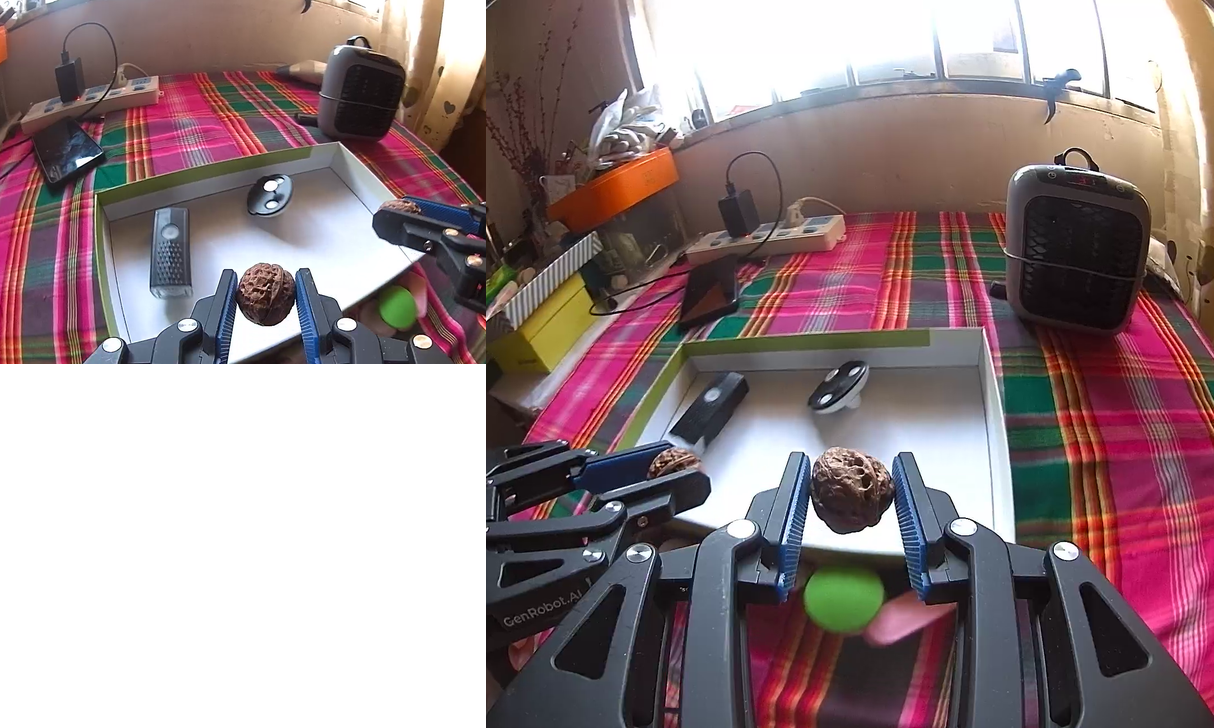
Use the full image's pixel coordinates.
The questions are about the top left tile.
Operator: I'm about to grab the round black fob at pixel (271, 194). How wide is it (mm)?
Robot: 38 millimetres.
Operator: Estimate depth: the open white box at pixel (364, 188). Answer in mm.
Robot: 246 millimetres.
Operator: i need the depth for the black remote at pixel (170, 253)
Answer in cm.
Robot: 15.7 centimetres.
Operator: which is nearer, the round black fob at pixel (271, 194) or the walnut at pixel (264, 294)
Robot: The walnut.
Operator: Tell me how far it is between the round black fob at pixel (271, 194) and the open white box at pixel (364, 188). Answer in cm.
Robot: 10.3 centimetres.
